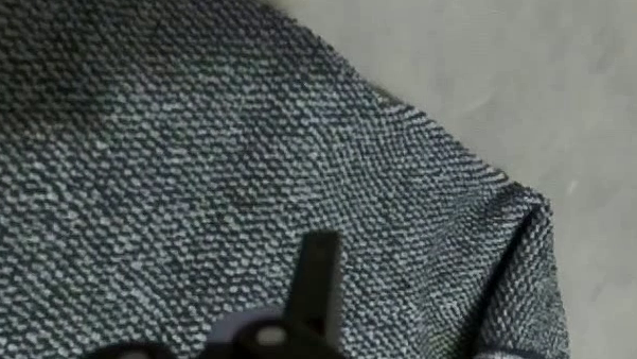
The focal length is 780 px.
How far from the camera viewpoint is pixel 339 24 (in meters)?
0.300

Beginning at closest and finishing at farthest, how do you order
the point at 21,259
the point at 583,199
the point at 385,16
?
the point at 21,259 → the point at 385,16 → the point at 583,199

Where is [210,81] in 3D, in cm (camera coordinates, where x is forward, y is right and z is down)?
(25.0, -3.3, -3.1)

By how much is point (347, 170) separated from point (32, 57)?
108 mm

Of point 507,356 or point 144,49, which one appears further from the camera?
point 507,356

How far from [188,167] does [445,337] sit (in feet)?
0.466

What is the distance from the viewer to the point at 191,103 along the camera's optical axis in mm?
248

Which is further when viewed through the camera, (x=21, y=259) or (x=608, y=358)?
(x=608, y=358)

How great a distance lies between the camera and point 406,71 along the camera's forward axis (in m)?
0.322

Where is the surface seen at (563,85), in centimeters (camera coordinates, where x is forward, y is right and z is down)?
(38.5, 12.5, -4.8)

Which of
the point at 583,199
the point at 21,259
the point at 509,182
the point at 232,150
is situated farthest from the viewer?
the point at 583,199

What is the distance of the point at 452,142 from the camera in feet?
1.017

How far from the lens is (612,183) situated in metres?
0.417

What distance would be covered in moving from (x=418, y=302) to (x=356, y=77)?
9.2 cm

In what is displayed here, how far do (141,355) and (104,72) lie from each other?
0.139m

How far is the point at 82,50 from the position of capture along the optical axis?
230 mm

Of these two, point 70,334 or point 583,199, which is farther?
point 583,199

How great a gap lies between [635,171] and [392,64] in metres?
0.192

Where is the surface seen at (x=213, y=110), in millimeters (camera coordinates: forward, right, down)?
(251, -33, -22)

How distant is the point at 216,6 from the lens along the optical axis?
25.2 cm

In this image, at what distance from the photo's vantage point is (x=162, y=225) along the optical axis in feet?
0.809

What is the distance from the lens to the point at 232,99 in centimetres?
25.4

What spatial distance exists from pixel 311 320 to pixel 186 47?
0.466 feet
